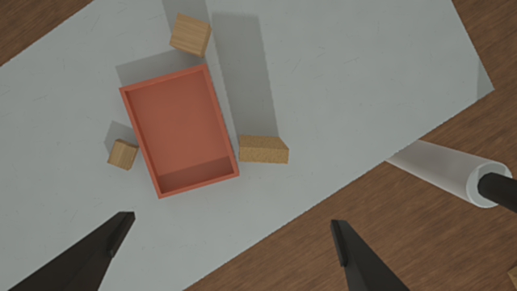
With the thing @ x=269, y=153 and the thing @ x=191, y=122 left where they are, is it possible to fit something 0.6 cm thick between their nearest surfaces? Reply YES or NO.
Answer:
YES
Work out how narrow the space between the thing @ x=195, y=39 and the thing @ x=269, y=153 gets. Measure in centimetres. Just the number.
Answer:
14.4
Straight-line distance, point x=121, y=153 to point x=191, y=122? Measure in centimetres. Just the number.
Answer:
12.9
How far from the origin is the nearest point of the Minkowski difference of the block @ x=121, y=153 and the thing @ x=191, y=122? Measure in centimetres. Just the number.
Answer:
0.7
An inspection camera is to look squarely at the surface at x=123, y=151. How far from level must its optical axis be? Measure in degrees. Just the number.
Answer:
90
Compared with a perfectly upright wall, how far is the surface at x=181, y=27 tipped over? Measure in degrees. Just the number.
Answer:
90
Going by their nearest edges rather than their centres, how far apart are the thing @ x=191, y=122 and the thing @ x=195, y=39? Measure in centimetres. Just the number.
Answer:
1.1
